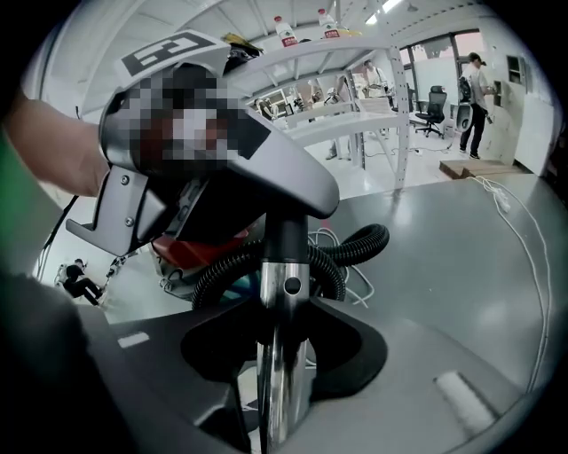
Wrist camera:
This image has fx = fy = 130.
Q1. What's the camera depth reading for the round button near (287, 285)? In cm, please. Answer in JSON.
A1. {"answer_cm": 7.0}

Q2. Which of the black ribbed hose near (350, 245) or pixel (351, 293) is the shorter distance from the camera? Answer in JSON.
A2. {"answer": "black ribbed hose near (350, 245)"}

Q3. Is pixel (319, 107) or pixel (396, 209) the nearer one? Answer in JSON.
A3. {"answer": "pixel (396, 209)"}

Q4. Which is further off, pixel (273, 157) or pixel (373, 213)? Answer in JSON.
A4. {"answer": "pixel (373, 213)"}

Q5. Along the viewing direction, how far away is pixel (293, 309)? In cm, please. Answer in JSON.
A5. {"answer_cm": 6.9}

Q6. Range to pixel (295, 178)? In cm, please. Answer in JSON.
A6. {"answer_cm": 8.3}

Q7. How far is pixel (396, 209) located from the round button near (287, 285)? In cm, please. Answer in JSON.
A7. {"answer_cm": 68.4}

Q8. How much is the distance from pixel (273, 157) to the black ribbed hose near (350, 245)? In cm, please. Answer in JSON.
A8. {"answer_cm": 18.4}

